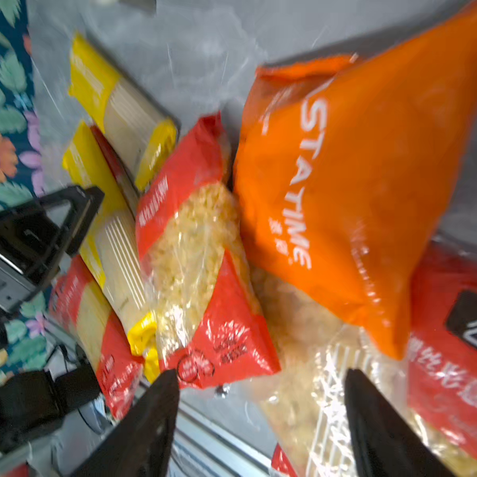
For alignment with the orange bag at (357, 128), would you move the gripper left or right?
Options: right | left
right
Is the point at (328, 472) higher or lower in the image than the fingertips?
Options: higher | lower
lower
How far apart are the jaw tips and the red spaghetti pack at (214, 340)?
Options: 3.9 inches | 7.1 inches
3.9 inches
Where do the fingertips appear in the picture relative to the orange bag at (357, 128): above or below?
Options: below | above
below
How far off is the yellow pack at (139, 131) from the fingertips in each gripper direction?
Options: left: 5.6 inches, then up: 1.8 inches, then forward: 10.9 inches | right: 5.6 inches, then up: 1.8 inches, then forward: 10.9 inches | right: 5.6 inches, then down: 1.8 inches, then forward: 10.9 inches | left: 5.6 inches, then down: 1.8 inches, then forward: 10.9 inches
left: 5.6 inches, then up: 1.8 inches, then forward: 10.9 inches
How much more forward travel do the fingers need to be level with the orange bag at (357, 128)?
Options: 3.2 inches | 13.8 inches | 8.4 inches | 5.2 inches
3.2 inches
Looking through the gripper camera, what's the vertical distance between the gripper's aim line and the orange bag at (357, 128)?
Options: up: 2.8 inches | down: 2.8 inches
up: 2.8 inches
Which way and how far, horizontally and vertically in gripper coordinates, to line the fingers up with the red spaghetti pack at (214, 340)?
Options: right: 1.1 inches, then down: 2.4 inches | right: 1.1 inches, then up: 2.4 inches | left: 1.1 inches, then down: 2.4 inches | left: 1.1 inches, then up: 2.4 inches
left: 1.1 inches, then down: 2.4 inches
